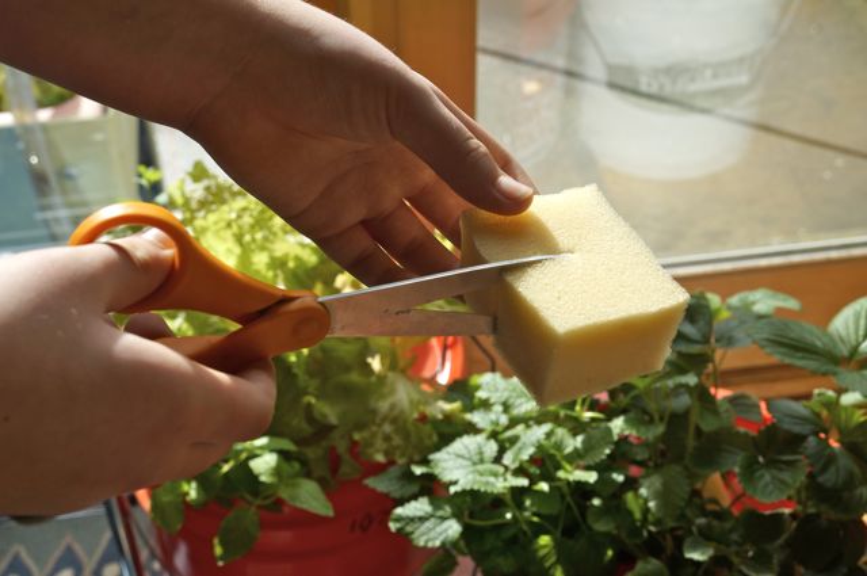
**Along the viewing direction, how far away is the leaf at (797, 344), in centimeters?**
approx. 76 centimeters

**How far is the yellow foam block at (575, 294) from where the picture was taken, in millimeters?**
approx. 665 millimeters

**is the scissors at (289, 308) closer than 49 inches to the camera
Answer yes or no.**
yes

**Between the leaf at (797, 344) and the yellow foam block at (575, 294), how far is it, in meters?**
approx. 0.16 meters

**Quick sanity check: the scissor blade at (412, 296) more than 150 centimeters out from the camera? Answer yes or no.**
no

